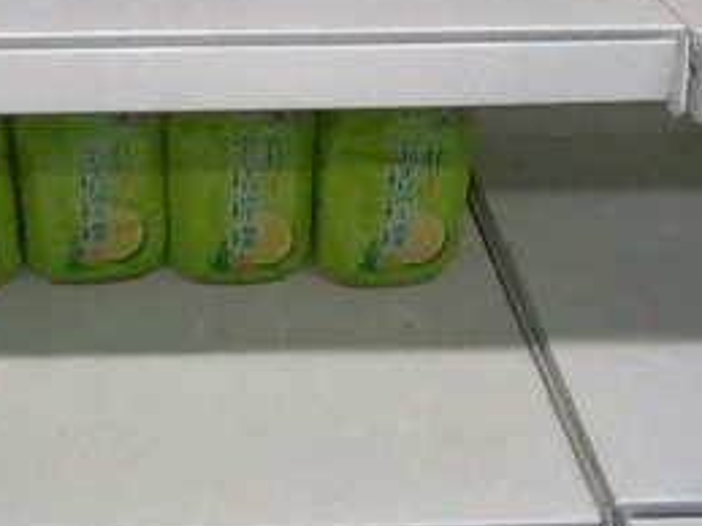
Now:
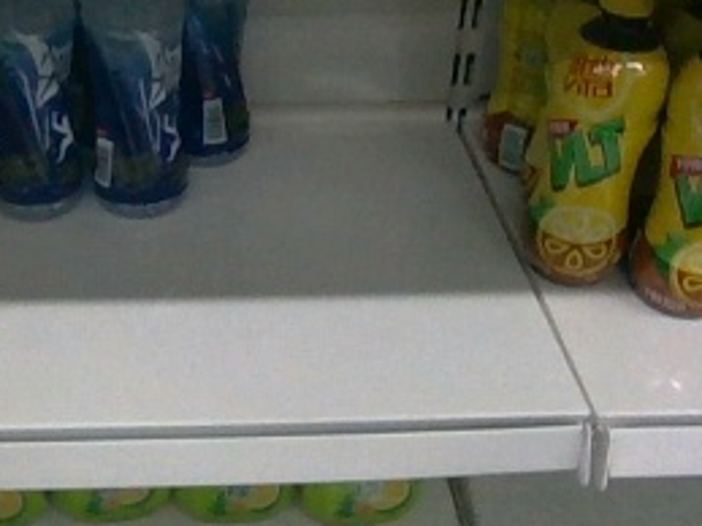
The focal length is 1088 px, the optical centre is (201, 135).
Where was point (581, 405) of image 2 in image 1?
[673, 20]
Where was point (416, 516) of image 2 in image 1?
[452, 277]
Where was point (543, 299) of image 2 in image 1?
out of view
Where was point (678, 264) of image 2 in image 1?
out of view
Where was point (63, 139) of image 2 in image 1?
out of view
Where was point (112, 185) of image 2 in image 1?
out of view
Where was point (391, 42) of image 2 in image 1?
out of view
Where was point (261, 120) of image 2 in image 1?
out of view
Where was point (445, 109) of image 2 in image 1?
out of view
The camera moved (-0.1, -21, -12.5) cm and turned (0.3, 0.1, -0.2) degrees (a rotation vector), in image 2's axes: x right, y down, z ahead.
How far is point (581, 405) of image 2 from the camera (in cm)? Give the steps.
In image 1: (673, 20)
Lens distortion: small
With the camera's turn undone = (673, 20) rotated by (-0.3, -0.1, 0.2) degrees = (671, 27)
Shift in y = 27 − 405 = -378 px
Pixels from centre = 27 − 135 = -108 px
Depth = (focal length × move down − pixels from centre × move ahead) / shift = (1088 × (-21) − (-108) × (-12.5)) / (-378) = (-22848 − 1350) / (-378) = -24198 / (-378) = 64.0 cm
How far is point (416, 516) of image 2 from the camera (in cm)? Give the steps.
In image 1: (452, 277)
Lens distortion: small
With the camera's turn undone = (452, 277) rotated by (-0.3, -0.1, 0.2) degrees = (450, 284)
Shift in y = 284 − 516 = -232 px
Pixels from centre = 284 − 135 = 149 px
Depth = (focal length × move down − pixels from centre × move ahead) / shift = (1088 × (-21) − 149 × (-12.5)) / (-232) = (-22848 − (-1862.5)) / (-232) = -20985.5 / (-232) = 90.5 cm
